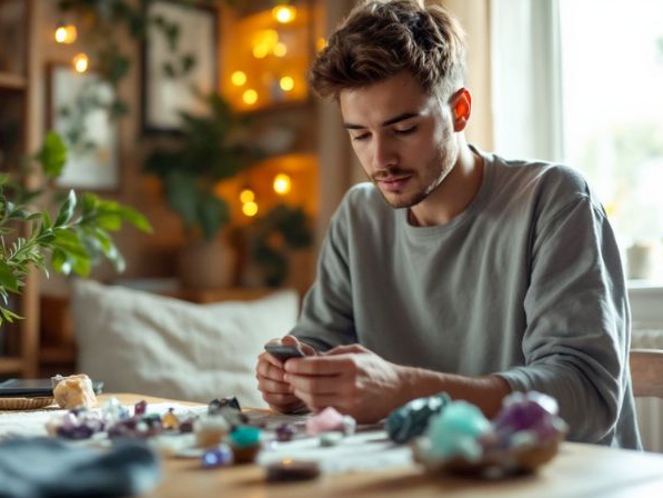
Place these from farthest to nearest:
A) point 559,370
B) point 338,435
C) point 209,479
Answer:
point 559,370 → point 338,435 → point 209,479

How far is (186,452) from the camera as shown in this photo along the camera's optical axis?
89cm

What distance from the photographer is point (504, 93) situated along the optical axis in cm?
271

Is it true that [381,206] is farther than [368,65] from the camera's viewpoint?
Yes

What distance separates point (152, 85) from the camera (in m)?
3.63

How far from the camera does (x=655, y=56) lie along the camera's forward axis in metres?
2.61

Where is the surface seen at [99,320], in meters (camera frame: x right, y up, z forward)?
(-0.72, -0.22, 2.68)

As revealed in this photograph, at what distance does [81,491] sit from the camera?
666 mm

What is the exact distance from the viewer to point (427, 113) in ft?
5.15

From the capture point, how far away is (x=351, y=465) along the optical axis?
808mm

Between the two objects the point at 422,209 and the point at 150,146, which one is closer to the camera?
the point at 422,209

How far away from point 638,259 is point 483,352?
1.14 m

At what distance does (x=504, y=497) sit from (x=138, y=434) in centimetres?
48

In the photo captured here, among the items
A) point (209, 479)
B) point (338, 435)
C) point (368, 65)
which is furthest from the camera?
point (368, 65)

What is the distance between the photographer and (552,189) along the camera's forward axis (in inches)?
59.5

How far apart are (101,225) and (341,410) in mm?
981

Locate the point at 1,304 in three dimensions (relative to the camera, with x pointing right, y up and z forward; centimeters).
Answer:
(-104, -17, 273)

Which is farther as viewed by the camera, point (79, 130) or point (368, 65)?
point (79, 130)

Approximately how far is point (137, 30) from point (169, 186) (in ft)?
2.10

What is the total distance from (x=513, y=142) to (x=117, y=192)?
1687 mm

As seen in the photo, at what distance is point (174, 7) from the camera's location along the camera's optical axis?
368 cm

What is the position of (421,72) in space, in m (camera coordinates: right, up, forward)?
(0.16, 0.32, 1.55)

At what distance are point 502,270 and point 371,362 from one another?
52cm
